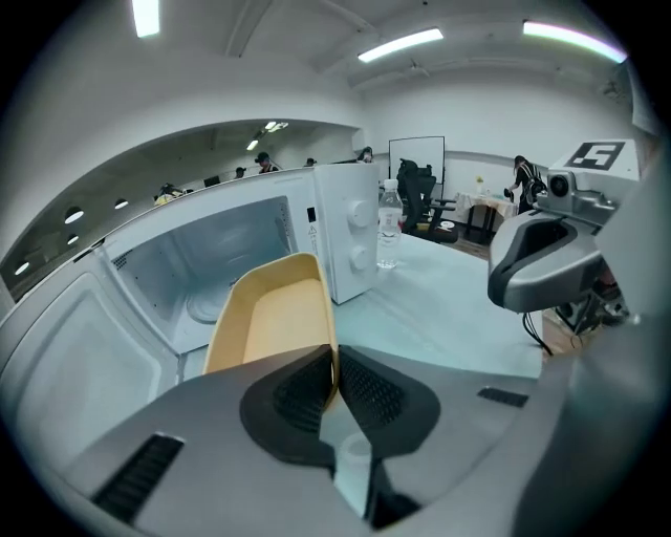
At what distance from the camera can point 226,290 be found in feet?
1.068

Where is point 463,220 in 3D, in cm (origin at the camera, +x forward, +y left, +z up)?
(244.5, -243.3, 88.8)

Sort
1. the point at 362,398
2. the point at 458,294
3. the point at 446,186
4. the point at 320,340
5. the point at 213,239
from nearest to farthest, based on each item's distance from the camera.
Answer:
the point at 362,398, the point at 320,340, the point at 458,294, the point at 213,239, the point at 446,186

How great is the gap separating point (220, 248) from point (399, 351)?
50.1 cm

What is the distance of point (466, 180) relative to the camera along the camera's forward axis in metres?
2.187

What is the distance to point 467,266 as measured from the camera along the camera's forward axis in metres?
0.395

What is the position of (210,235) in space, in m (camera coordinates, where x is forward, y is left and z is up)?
(0.369, 0.346, 0.090)

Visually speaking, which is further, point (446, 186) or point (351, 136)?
point (351, 136)

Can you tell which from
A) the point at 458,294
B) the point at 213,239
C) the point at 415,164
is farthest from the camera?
the point at 415,164

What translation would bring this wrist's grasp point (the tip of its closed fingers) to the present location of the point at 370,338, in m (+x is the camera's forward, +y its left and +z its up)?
(0.145, -0.053, -0.068)

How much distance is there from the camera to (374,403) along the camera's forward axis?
0.068 meters

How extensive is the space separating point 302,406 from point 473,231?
11.537 ft

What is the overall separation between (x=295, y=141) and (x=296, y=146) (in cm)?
15.2

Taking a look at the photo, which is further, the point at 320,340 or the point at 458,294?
the point at 458,294

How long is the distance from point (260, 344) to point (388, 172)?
158.91 inches

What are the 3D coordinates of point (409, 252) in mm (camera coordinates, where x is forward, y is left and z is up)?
(496, -247, 51)

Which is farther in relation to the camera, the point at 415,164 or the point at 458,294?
the point at 415,164

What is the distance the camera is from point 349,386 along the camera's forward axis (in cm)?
8.9

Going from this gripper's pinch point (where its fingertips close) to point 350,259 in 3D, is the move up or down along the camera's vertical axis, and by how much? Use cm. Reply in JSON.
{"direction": "up", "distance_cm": 6.7}

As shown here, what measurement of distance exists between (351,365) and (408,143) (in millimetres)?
3889

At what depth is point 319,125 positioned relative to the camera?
2.590m

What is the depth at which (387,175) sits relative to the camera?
3.268m

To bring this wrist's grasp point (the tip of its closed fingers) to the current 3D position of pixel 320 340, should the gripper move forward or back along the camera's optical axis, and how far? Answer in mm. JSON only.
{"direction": "forward", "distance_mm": 31}

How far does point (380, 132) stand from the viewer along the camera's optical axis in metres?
2.865

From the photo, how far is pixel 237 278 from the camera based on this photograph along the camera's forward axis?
358 mm

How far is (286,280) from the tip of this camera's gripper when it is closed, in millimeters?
115

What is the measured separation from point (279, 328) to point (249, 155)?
5.328 m
